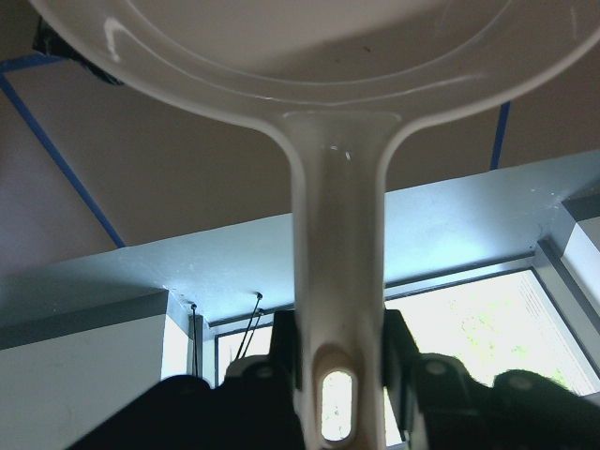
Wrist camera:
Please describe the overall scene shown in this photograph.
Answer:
A glossy, pale object with a broad, curved upper part and a long handle dominates the view, with dark gripper parts visible around the handle. Behind it are a brown surface marked with thin lines and a grey horizontal band. Bright white areas and dark-edged frames appear in the lower part of the background.
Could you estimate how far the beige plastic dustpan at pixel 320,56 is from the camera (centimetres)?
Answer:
Approx. 19.8 cm.
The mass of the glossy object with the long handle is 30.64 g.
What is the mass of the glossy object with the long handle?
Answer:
The mass of the glossy object with the long handle is 30.64 g.
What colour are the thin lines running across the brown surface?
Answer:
The thin lines on the brown surface are blue.
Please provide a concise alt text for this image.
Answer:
A glossy object with a long handle is seen close up beside dark gripper parts, with a brown surface and bright areas behind it.
